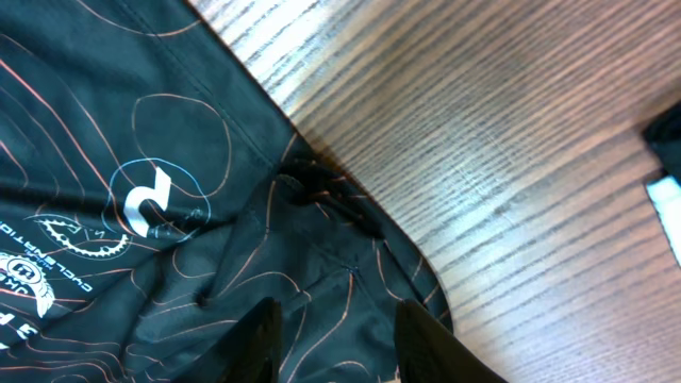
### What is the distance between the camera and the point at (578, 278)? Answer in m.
The camera is 0.160 m from the point at (578, 278).

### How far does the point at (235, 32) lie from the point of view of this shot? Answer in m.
Approximately 0.120 m.

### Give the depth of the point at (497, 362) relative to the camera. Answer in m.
0.188 m.

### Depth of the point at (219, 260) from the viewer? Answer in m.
Around 0.160 m.

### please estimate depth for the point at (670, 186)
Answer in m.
Close to 0.134 m.

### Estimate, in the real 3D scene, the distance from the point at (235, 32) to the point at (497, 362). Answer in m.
Roughly 0.206 m.

